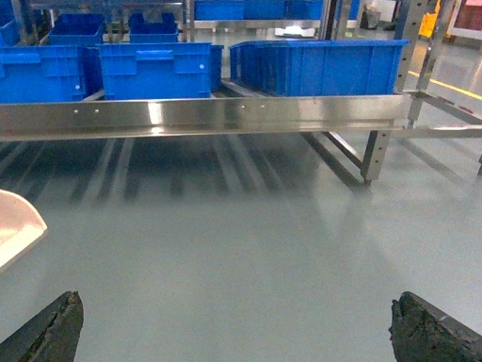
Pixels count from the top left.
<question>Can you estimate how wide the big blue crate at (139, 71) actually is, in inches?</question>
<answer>5.7 inches</answer>
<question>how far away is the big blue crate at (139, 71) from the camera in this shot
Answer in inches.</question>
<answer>41.1 inches</answer>
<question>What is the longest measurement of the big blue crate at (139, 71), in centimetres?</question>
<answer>30.0 centimetres</answer>
